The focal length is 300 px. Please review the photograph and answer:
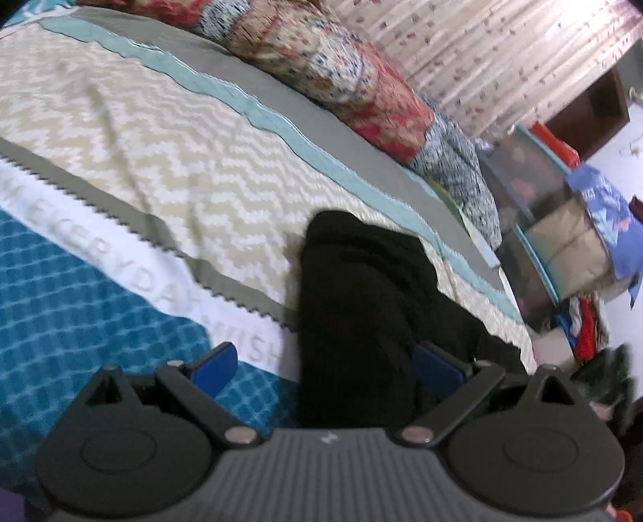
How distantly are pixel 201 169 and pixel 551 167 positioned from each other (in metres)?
1.380

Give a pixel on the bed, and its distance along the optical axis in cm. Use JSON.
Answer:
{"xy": [121, 141], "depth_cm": 18.2}

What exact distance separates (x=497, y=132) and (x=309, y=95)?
4.144 ft

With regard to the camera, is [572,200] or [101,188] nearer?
[101,188]

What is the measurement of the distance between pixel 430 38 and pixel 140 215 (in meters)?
1.394

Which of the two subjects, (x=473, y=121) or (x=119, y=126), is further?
(x=473, y=121)

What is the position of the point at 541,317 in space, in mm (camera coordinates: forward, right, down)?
(846, 748, 152)

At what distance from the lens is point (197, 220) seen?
0.208m

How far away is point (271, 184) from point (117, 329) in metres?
0.225

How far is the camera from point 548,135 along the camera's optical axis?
1060mm

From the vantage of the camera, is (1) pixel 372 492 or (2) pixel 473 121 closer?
(1) pixel 372 492

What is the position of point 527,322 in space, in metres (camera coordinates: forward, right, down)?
(0.884, 0.711, 0.171)

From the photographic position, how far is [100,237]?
0.466ft

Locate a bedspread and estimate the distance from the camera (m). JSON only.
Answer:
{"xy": [141, 161], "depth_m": 0.190}

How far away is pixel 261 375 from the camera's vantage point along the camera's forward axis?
17.8 cm

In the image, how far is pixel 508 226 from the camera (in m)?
1.048

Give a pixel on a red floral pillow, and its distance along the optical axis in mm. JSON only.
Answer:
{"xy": [342, 68], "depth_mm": 546}

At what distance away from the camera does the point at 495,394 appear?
0.076 m

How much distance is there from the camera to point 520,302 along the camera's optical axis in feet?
2.961

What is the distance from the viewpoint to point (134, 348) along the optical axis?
0.129 meters
